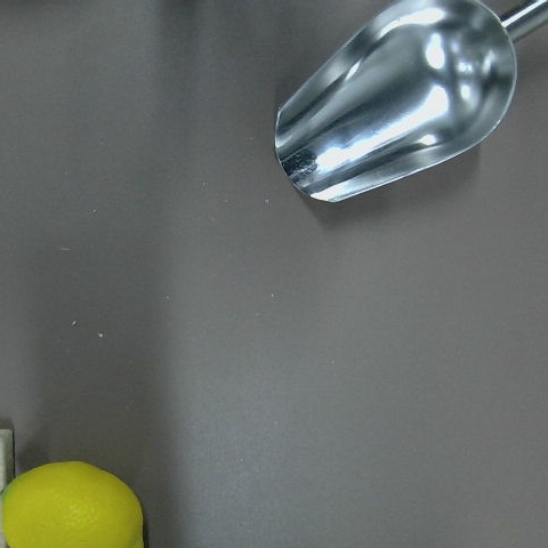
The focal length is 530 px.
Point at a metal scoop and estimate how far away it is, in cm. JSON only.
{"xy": [393, 96], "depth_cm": 32.1}
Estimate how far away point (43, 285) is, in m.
0.35
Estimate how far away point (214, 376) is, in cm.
35.5
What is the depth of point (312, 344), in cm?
35.6
